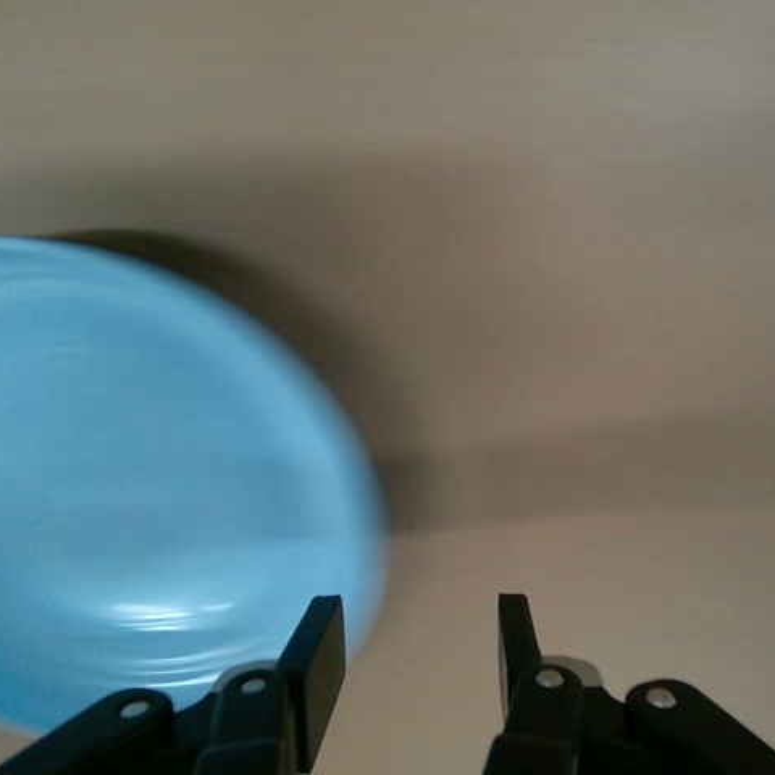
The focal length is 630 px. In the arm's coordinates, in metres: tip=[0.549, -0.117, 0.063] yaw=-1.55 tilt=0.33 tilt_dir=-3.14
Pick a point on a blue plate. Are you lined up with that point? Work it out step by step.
Blue plate: pixel (155, 483)
Spot straight below the gripper: (432, 483)
Error right in the image ~ -0.098 m
Error up in the image ~ 0.007 m
Image right, in the arm's axes = (cos(yaw), sin(yaw)) = (cos(-1.55), sin(-1.55)) = (0.021, -1.000)
Image up, in the arm's axes = (-sin(yaw), cos(yaw)) = (1.000, 0.021)
Move = error right * image right + error up * image up = -0.098 * (0.021, -1.000) + 0.007 * (1.000, 0.021) = (0.005, 0.098) m
New position = tip + move = (0.549, -0.117) + (0.005, 0.098) = (0.554, -0.019) m
Length of the move = sqrt(0.005**2 + 0.098**2) = 0.098 m
Lined up (within 0.02 m)? 0.098 >= 0.02, so no
